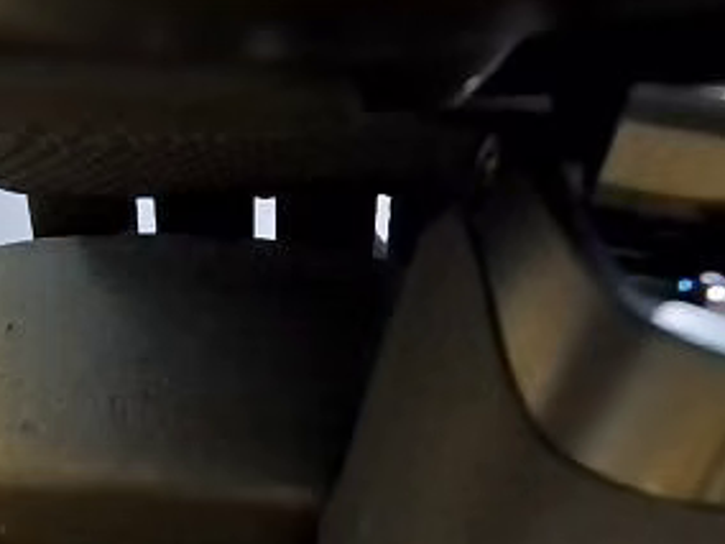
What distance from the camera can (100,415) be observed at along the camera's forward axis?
85 millimetres

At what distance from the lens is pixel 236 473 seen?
0.259ft

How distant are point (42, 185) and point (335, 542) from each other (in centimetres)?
5.1

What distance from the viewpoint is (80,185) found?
85 millimetres

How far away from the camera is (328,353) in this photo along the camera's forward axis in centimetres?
8.2

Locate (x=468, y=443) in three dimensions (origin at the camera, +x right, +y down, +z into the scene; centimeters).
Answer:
(0.9, 1.4, 6.4)

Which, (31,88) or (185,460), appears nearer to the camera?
(31,88)

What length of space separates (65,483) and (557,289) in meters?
0.059

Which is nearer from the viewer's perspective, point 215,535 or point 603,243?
point 603,243

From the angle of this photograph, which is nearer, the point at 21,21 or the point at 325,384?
the point at 21,21

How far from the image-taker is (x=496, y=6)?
5.3 centimetres

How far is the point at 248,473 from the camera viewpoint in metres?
0.079

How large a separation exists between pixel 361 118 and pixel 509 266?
17 mm

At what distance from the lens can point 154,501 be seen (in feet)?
0.266

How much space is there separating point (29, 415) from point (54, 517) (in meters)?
0.013

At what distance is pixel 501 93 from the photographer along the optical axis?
0.208 feet

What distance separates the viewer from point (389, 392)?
7.0cm

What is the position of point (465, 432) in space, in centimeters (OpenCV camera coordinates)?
(0.8, 1.3, 6.4)

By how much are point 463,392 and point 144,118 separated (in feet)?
0.111

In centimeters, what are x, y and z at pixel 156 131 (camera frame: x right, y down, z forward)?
(-1.7, -1.2, 6.3)
